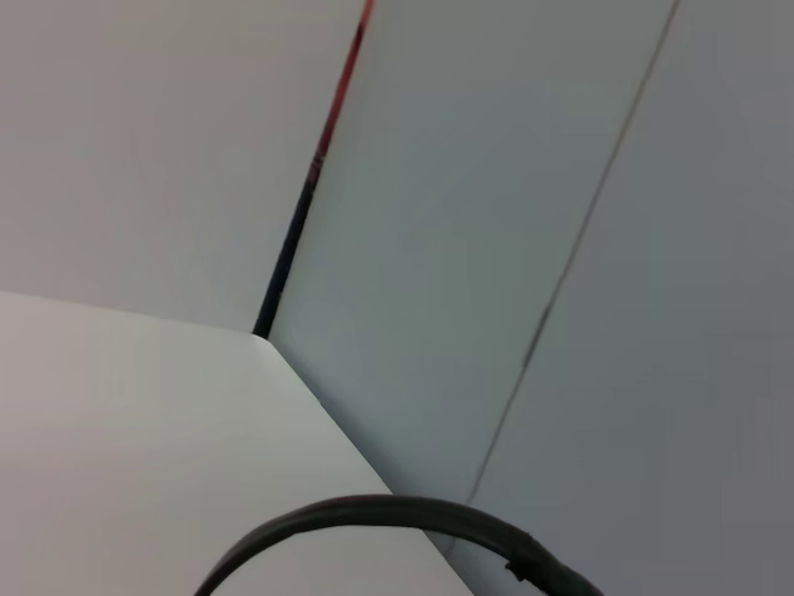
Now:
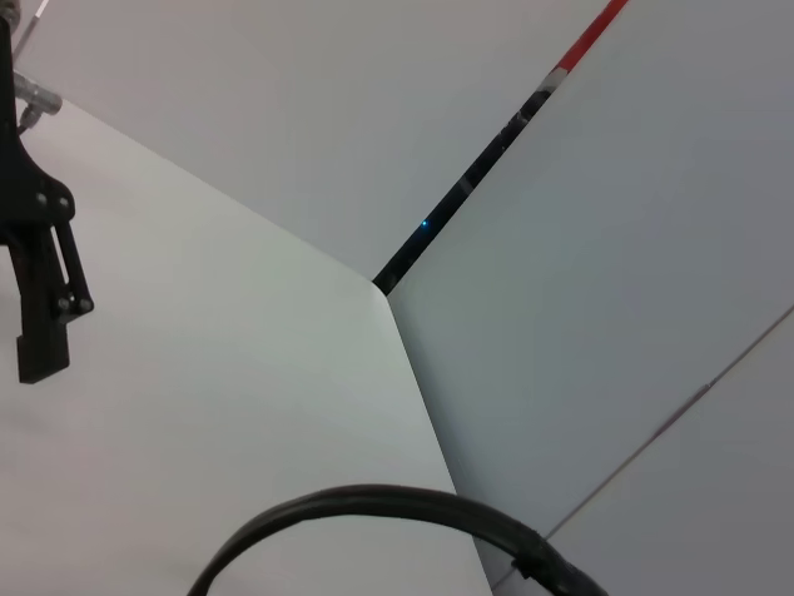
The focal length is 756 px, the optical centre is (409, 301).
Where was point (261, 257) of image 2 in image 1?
[131, 345]
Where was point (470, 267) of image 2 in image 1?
[332, 285]
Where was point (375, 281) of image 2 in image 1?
[254, 331]
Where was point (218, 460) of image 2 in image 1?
[140, 535]
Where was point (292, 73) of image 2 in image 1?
[100, 167]
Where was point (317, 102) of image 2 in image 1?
[134, 185]
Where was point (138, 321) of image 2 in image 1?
[22, 441]
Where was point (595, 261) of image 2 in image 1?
[430, 239]
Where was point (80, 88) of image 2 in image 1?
out of view
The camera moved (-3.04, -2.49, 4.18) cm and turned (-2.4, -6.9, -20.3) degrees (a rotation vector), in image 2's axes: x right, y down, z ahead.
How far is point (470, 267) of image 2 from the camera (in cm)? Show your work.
Match in image 1: (332, 285)
Lens distortion: small
Corrected for the turn = (332, 285) rotated by (2.4, 6.9, 20.3) degrees = (437, 244)
Parallax in x = 437 - 470 = -33 px
Pixels from centre = 437 - 409 = 28 px
Depth = (focal length × move right - pixels from centre × move ahead) / parallax = (756 × (-3.04) - 28 × 4.18) / (-33) = (-2298.24 - 117.04) / (-33) = -2415.28 / (-33) = 73.2 cm
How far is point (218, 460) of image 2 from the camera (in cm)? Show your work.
Match in image 1: (140, 535)
Lens distortion: small
Corrected for the turn = (140, 535) rotated by (2.4, 6.9, 20.3) degrees = (184, 406)
Parallax in y = 406 - 460 = -54 px
Pixels from centre = 406 - 301 = 105 px
Depth = (focal length × move down - pixels from centre × move ahead) / parallax = (756 × (-2.49) - 105 × 4.18) / (-54) = (-1882.44 - 438.9) / (-54) = -2321.34 / (-54) = 43.0 cm
